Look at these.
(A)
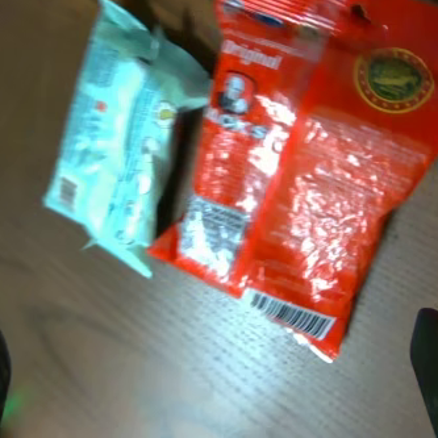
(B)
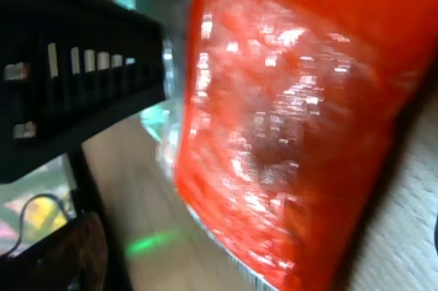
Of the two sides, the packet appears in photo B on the right.
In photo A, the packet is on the left.
